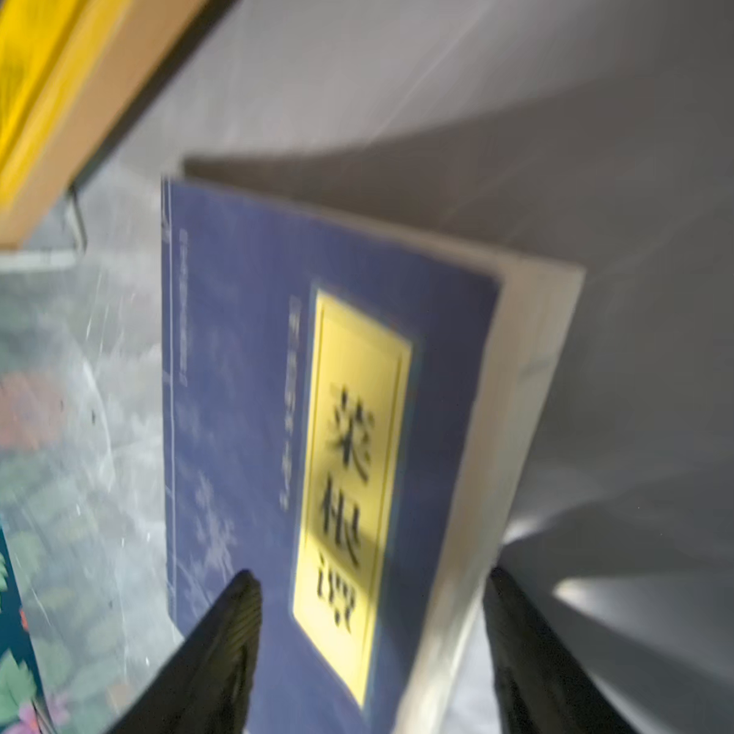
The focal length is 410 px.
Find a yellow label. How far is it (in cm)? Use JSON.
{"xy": [359, 373], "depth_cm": 9.2}
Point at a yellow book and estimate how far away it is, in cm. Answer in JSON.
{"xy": [33, 24], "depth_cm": 10.0}
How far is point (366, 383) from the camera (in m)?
0.092
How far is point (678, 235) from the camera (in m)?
0.062
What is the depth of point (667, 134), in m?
0.060
